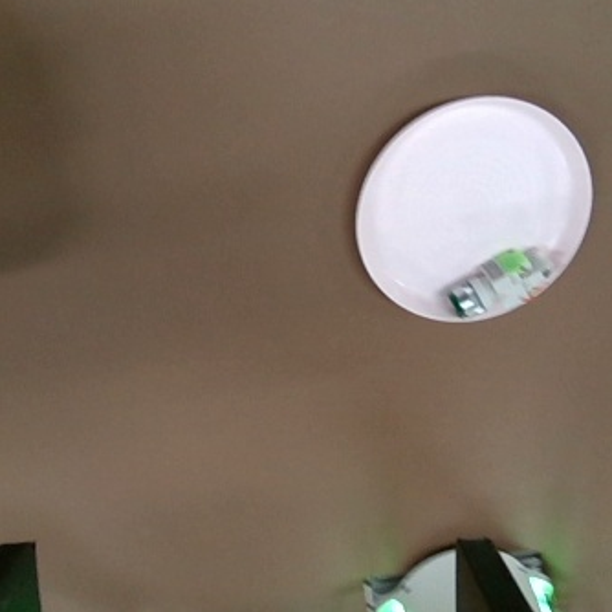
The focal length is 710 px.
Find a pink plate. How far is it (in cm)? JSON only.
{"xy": [475, 207], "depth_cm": 56.1}
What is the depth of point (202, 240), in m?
0.559
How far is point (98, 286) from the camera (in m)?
0.570
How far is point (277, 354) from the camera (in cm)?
61.4
